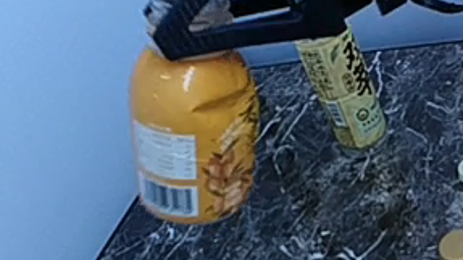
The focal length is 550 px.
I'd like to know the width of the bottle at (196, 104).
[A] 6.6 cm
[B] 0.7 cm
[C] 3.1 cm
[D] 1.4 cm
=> A
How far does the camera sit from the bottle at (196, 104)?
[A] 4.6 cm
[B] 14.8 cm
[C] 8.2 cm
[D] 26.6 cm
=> D
